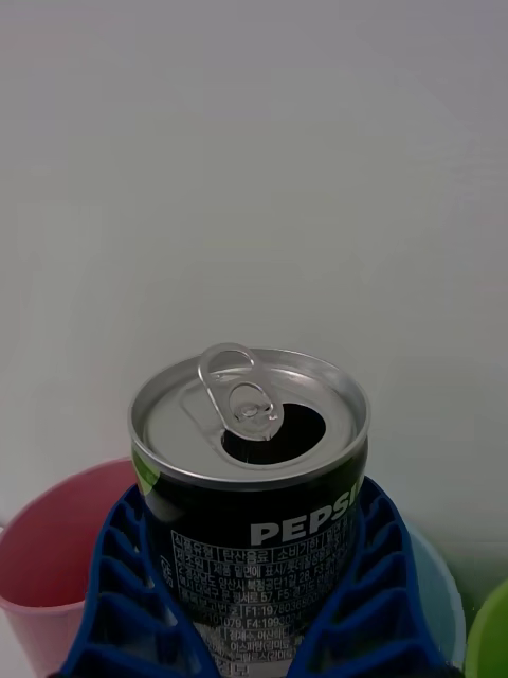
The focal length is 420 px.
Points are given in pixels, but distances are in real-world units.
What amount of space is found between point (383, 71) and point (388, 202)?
6.6cm

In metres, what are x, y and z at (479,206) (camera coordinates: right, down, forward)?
(0.118, -0.070, 0.211)

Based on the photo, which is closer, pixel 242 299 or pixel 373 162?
pixel 373 162

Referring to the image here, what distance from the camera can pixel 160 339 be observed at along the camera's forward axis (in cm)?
35.4

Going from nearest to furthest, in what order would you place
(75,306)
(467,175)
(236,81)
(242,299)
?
1. (467,175)
2. (236,81)
3. (242,299)
4. (75,306)

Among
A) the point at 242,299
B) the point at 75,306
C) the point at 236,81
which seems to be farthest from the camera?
the point at 75,306

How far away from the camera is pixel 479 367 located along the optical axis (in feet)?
0.78

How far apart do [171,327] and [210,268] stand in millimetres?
67

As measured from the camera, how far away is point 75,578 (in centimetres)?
37.3

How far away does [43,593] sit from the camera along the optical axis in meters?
0.33

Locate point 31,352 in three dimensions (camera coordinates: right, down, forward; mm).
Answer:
(-244, 11, 462)

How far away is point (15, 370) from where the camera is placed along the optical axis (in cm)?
49.2

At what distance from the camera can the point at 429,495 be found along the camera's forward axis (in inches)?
11.01

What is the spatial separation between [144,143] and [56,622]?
328mm

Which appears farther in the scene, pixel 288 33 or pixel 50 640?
pixel 50 640

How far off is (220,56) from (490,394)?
10.16 inches

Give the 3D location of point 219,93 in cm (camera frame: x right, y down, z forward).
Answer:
(-1.9, -15.6, 25.9)

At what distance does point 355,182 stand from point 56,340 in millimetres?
336

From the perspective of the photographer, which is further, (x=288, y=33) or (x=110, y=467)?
(x=110, y=467)

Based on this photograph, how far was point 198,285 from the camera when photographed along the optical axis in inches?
12.43

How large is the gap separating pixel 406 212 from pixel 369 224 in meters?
0.02

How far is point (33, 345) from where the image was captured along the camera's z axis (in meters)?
0.46

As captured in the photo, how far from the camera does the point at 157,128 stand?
0.29 meters
